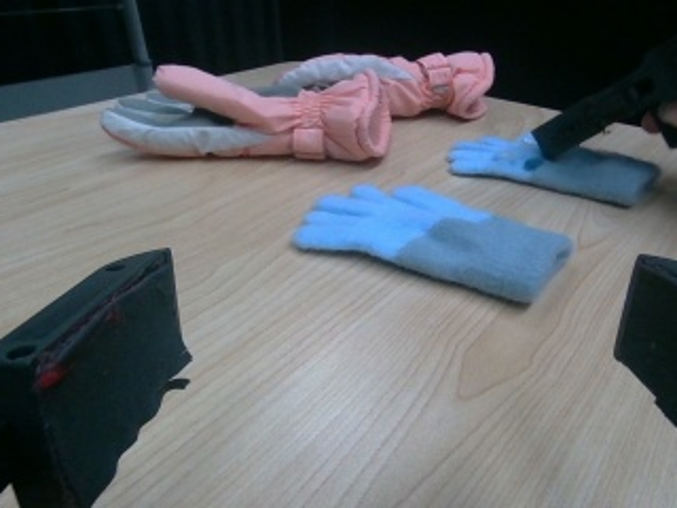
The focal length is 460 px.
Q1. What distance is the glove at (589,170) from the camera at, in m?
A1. I'd estimate 0.29 m.

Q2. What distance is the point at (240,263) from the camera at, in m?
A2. I'd estimate 0.23 m.

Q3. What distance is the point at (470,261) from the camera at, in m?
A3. I'd estimate 0.21 m.

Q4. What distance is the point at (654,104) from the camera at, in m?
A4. I'd estimate 0.25 m.

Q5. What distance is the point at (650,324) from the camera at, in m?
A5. I'd estimate 0.08 m.

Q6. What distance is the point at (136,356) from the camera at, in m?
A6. I'd estimate 0.08 m.

